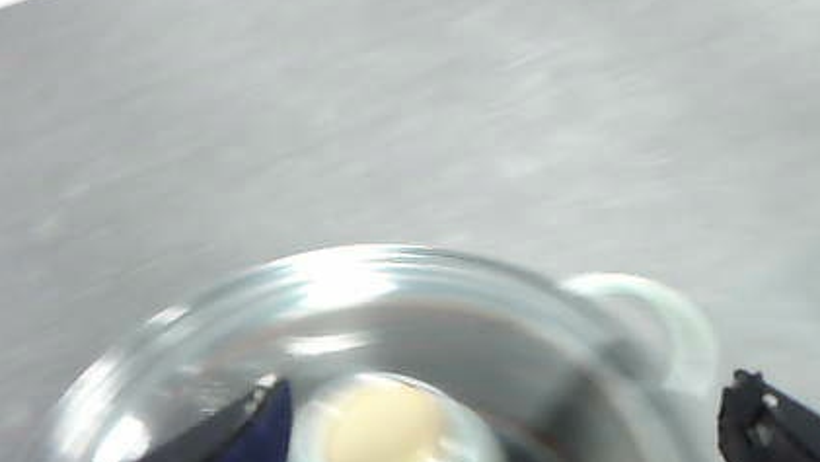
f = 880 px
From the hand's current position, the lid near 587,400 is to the right.
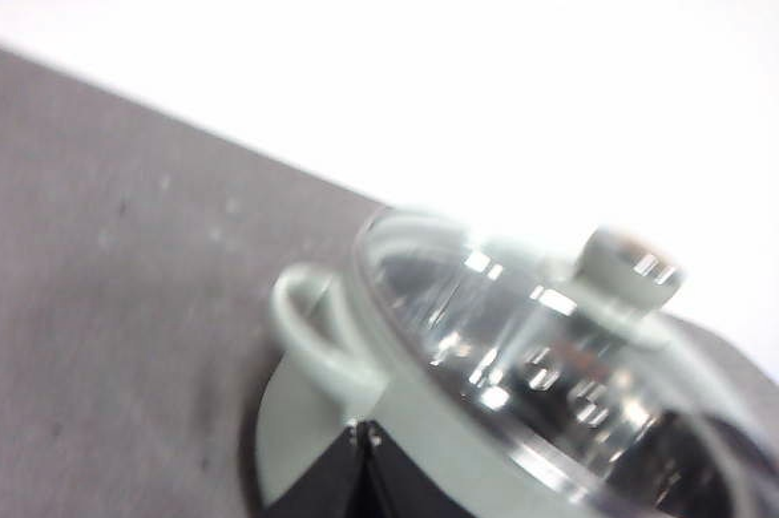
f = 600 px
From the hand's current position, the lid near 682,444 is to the right.
